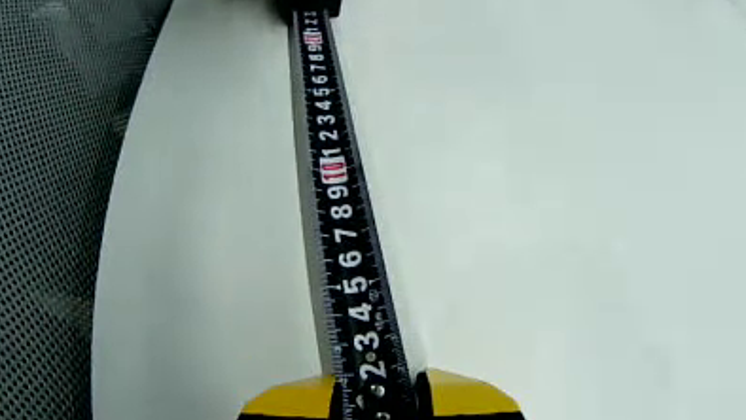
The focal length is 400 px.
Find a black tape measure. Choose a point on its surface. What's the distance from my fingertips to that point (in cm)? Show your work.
Where the fingertips would meet: pixel (384, 372), depth ≈ 12.5 cm
Black tape measure: pixel (356, 311), depth ≈ 13.0 cm
Ahead = object depth - fingertip depth = 13.0 - 12.5 = 0.5 cm
Right of the fingertips ≈ -0.9 cm
Down from the fingertips ≈ -2.1 cm
Straight-line distance = √(ahead² + right² + down²) = √(0.5² + (-0.9)² + (-2.1)²) = 2.3 cm
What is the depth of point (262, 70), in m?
0.223
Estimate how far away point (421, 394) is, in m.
0.102
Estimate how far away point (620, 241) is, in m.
0.156
